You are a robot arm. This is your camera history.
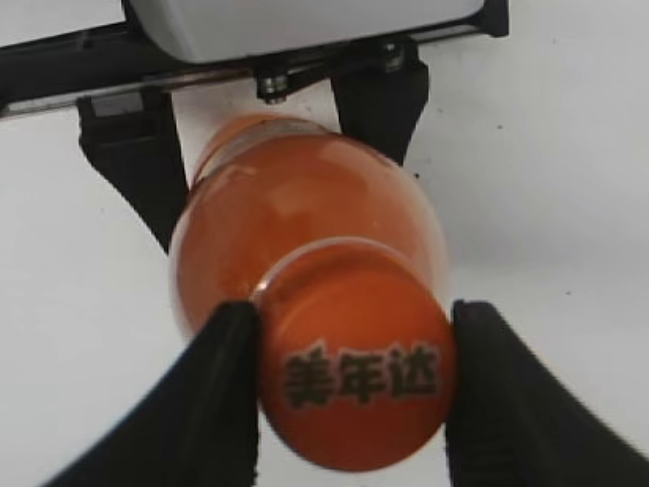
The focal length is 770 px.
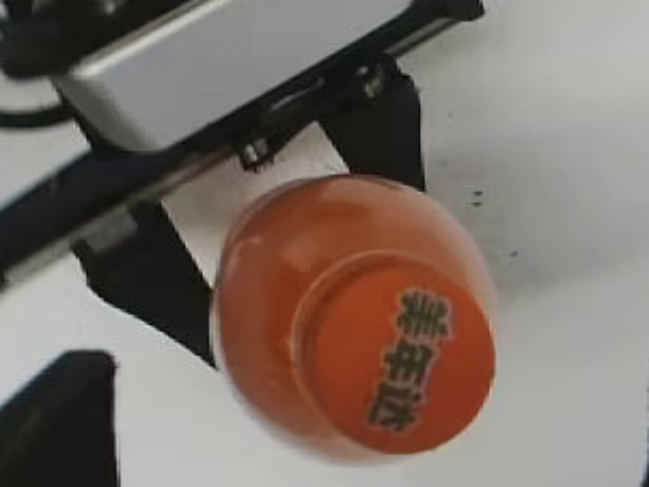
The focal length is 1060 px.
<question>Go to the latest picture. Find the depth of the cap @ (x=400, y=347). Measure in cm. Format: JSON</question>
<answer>{"answer_cm": 16.3}</answer>
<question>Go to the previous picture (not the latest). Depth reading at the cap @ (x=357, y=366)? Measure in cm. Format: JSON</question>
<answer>{"answer_cm": 10.9}</answer>
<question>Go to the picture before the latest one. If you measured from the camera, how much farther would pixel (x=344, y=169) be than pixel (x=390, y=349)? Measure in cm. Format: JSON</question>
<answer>{"answer_cm": 4.7}</answer>
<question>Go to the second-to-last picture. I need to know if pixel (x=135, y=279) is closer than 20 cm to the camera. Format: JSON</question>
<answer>{"answer": false}</answer>
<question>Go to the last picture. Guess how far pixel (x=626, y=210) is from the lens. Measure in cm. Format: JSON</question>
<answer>{"answer_cm": 41.0}</answer>
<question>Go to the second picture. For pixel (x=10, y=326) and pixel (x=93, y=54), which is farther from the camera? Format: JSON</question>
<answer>{"answer": "pixel (x=10, y=326)"}</answer>
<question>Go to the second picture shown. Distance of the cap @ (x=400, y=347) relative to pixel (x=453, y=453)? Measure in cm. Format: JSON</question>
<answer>{"answer_cm": 25.4}</answer>
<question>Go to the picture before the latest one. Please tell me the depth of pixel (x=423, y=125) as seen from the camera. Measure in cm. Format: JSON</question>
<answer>{"answer_cm": 34.8}</answer>
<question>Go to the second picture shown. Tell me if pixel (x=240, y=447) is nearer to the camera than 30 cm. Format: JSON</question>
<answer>{"answer": false}</answer>
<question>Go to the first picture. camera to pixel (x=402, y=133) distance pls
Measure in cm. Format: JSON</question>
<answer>{"answer_cm": 23.0}</answer>
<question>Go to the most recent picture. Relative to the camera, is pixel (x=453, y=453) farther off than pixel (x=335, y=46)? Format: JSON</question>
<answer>{"answer": true}</answer>
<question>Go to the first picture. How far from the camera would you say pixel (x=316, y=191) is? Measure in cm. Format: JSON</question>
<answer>{"answer_cm": 14.6}</answer>
